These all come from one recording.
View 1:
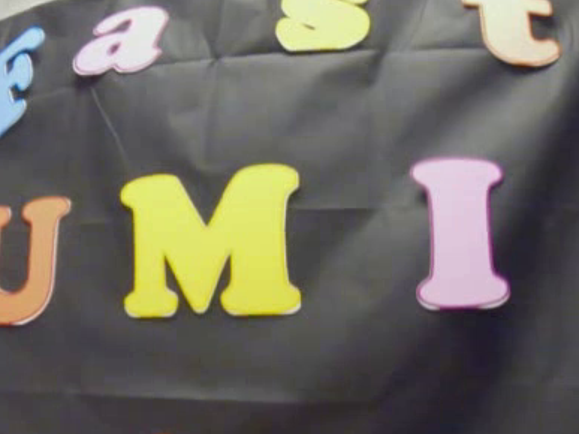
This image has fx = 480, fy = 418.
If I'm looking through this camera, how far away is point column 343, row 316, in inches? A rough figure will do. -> about 33 in
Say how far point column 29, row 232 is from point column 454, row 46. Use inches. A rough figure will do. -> about 40 in
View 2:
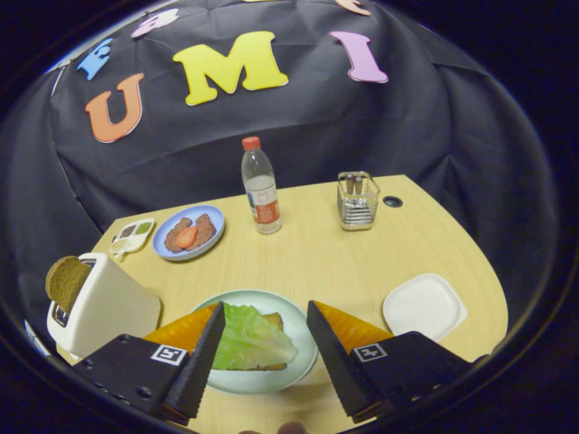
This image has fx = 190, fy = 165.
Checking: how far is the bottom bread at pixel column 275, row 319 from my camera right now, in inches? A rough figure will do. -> about 9 in
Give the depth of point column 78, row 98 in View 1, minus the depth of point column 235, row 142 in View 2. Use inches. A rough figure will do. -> 17 in
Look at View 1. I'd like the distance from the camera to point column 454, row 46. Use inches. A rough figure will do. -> about 36 in
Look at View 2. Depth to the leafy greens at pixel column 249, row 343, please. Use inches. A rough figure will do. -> about 8 in
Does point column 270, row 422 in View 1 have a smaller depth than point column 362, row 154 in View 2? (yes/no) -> no
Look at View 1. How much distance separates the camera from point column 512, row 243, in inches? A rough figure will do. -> about 32 in
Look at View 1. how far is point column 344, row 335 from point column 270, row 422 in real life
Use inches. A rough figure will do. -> about 9 in
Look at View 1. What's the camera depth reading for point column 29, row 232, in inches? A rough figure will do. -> about 39 in
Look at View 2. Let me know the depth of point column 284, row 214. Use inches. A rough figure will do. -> about 20 in
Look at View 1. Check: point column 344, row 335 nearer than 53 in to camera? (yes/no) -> yes
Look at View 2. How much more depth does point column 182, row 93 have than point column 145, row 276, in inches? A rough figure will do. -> about 5 in
